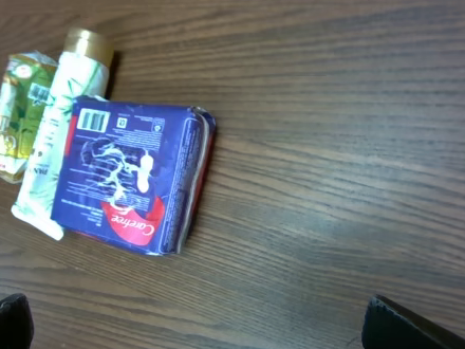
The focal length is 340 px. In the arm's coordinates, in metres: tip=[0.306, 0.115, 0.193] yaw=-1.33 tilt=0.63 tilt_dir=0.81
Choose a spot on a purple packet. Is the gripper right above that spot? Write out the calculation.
Purple packet: at (138, 145)
Spot straight below the gripper: (288, 251)
Error right in the image ≈ -0.110 m
Error up in the image ≈ 0.086 m
Image right, in the arm's axes = (cos(yaw), sin(yaw)) = (cos(-1.33), sin(-1.33)) = (0.238, -0.971)
Image up, in the arm's axes = (-sin(yaw), cos(yaw)) = (0.971, 0.238)
Move = error right × image right + error up × image up = -0.110 × (0.238, -0.971) + 0.086 × (0.971, 0.238) = (0.057, 0.127) m
Target = tip + move = (0.306, 0.115) + (0.057, 0.127) = (0.363, 0.242) m
Distance to move = √(0.057² + 0.127²) = 0.139 m
Lined up (within 0.02 m)? 0.139 ≥ 0.02, so no
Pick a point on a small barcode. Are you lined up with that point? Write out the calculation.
Small barcode: at (94, 118)
Spot straight below the gripper: (288, 251)
Error right in the image ≈ -0.154 m
Error up in the image ≈ 0.113 m
Image right, in the arm's axes = (cos(yaw), sin(yaw)) = (cos(-1.33), sin(-1.33)) = (0.238, -0.971)
Image up, in the arm's axes = (-sin(yaw), cos(yaw)) = (0.971, 0.238)
Move = error right × image right + error up × image up = -0.154 × (0.238, -0.971) + 0.113 × (0.971, 0.238) = (0.073, 0.176) m
Target = tip + move = (0.306, 0.115) + (0.073, 0.176) = (0.379, 0.291) m
Distance to move = √(0.073² + 0.176²) = 0.191 m
Lined up (within 0.02 m)? 0.191 ≥ 0.02, so no
